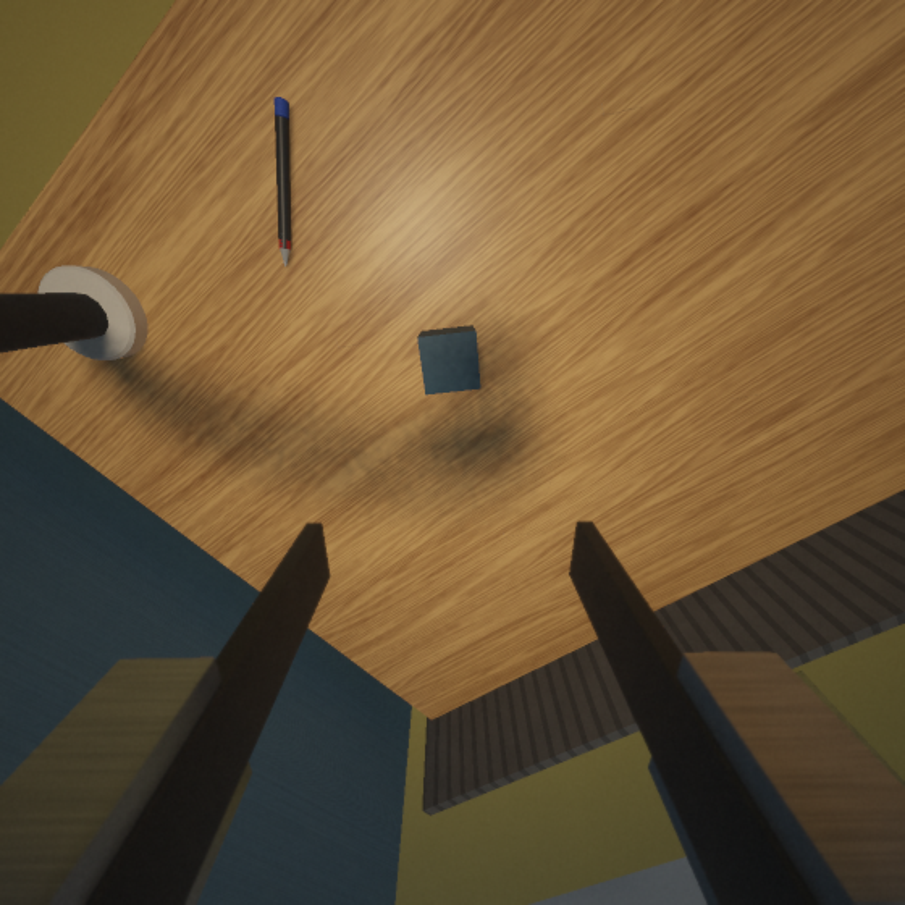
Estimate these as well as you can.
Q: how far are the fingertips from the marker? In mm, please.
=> The distance separating the marker from the fingertips is 383 mm.
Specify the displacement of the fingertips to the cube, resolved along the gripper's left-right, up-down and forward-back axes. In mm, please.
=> Your fingertips get to the cube if you move the hand 1 mm right, 21 mm up and 269 mm forward.
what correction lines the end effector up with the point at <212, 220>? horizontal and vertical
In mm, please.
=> Aiming the tool tip at the point at <212, 220> without moving forward requires 227 mm left and 146 mm up.
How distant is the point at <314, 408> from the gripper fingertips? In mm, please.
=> The Euclidean distance from the gripper fingertips to the point at <314, 408> is 367 mm.
